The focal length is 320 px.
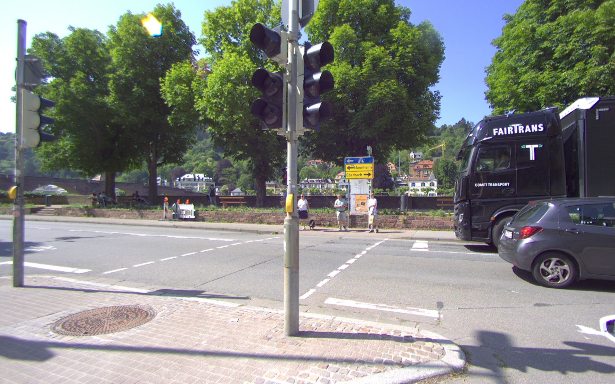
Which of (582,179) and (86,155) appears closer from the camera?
(582,179)

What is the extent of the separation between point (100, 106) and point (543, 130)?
1120 inches

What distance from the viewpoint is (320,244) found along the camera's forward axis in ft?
32.6

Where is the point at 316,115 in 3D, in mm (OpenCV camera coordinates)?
(67, -779, 3225)

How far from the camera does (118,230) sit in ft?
43.1

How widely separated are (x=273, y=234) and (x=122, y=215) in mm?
15065

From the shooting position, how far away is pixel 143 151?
28.6 metres

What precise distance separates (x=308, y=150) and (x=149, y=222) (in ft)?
35.8

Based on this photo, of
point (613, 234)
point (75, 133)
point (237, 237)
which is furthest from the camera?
point (75, 133)

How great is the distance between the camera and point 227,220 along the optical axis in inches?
749

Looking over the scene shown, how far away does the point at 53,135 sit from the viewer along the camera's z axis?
1020 inches

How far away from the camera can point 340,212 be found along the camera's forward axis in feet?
50.9

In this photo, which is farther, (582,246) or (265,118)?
(582,246)

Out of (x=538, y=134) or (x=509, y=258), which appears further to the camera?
(x=538, y=134)

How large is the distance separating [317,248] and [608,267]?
6.04m

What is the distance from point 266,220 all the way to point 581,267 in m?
14.8

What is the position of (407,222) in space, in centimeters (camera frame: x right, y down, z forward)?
(481, 135, 1553)

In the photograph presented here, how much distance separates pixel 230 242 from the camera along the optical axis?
9976 millimetres

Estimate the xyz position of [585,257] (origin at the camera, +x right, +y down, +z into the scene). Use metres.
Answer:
(4.50, 0.99, 5.15)

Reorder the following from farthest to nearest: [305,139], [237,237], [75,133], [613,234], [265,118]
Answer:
[75,133] > [305,139] > [237,237] > [613,234] > [265,118]

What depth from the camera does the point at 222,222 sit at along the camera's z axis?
676 inches

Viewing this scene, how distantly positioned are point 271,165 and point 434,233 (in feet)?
53.9

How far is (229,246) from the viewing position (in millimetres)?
9270
